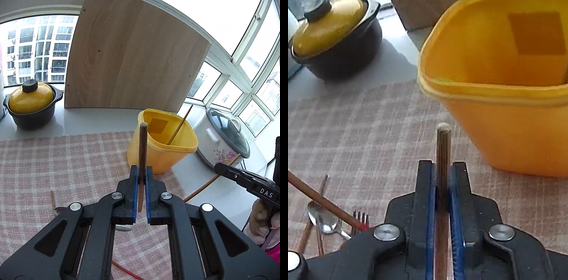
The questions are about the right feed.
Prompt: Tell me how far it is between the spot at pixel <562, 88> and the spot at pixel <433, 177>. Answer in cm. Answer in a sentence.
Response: The spot at pixel <433, 177> lies at a distance from the spot at pixel <562, 88> of about 10.2 cm.

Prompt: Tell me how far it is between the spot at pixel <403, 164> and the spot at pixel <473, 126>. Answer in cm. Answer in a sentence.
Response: The spot at pixel <473, 126> lies at a distance from the spot at pixel <403, 164> of about 14.9 cm.

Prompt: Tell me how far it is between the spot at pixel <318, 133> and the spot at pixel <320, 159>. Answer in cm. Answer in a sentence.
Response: The spot at pixel <320, 159> lies at a distance from the spot at pixel <318, 133> of about 5.3 cm.

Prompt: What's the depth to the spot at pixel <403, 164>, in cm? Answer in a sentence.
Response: The depth of the spot at pixel <403, 164> is 37.8 cm.

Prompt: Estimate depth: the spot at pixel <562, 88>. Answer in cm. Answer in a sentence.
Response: The depth of the spot at pixel <562, 88> is 17.2 cm.

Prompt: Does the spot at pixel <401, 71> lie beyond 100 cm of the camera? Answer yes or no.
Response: no

